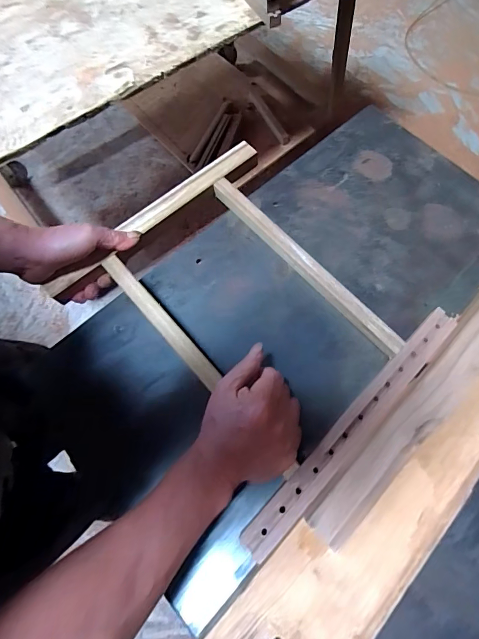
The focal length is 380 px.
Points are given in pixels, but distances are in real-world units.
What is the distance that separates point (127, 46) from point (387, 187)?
624mm

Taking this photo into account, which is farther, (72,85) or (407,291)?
(72,85)

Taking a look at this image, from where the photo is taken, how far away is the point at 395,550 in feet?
1.215

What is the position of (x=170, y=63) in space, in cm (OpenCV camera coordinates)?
(-13.5, -51.6, 71.0)

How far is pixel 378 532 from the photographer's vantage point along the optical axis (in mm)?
376

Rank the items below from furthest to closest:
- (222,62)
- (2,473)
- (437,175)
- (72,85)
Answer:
(222,62)
(72,85)
(437,175)
(2,473)

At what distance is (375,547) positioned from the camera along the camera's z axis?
37.3cm

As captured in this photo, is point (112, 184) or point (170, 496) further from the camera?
point (112, 184)

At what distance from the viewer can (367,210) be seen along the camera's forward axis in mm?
518

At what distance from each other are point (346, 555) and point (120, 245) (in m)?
0.405

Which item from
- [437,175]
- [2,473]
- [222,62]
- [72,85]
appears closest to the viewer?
[2,473]

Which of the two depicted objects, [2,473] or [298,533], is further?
[2,473]

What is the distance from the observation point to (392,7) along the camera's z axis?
1.775m

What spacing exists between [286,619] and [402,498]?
141 millimetres

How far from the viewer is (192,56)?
2.396 feet

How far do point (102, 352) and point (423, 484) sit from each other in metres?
0.388

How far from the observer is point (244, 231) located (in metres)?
0.522

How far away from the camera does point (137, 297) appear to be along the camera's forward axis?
0.485 meters

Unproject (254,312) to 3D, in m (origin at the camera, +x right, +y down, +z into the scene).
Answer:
(0.024, -0.017, 0.494)

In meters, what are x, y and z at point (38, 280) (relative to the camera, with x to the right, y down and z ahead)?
(-0.228, -0.056, 0.485)

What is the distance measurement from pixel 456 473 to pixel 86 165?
1.651 metres

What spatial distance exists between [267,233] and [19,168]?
56.01 inches

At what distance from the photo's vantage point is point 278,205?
1.754 feet
